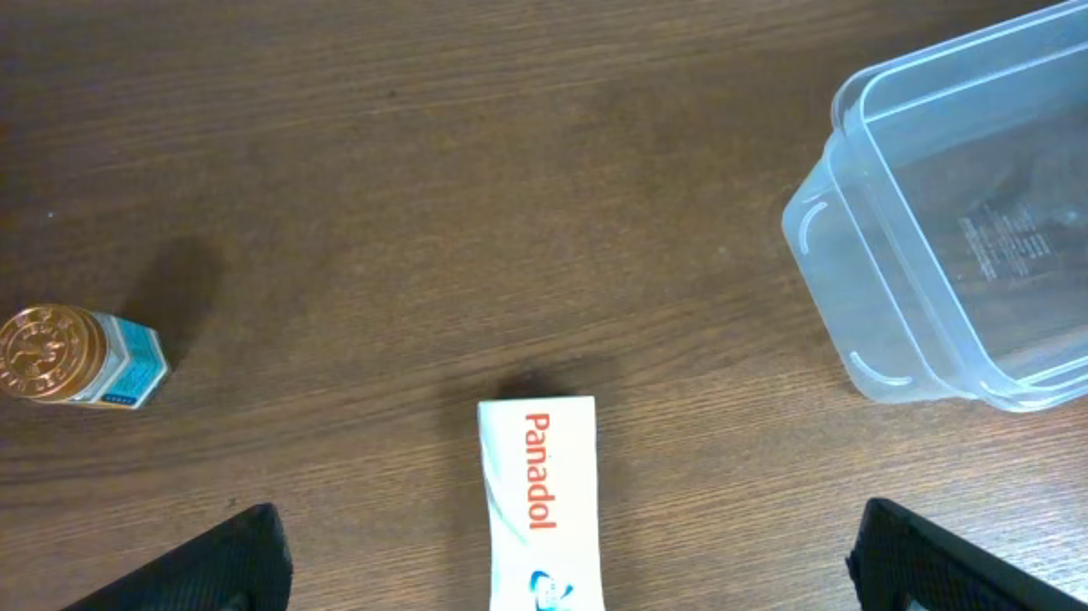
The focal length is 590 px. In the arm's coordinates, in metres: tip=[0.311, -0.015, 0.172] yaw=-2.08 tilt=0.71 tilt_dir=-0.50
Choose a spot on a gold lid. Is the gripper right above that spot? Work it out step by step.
Gold lid: at (51, 340)
Going straight down, the gripper lands at: (574, 503)
Error right in the image ≈ -0.210 m
Error up in the image ≈ 0.059 m
Image right, in the arm's axes = (cos(yaw), sin(yaw)) = (cos(-2.08), sin(-2.08)) = (-0.487, -0.873)
Image up, in the arm's axes = (-sin(yaw), cos(yaw)) = (0.873, -0.487)
Move = error right × image right + error up × image up = -0.210 × (-0.487, -0.873) + 0.059 × (0.873, -0.487) = (0.154, 0.155) m
Goal = tip + move = (0.311, -0.015) + (0.154, 0.155) = (0.465, 0.140) m
Length of the move = √(0.154² + 0.155²) = 0.218 m
Lined up (within 0.02 m)? 0.218 ≥ 0.02, so no
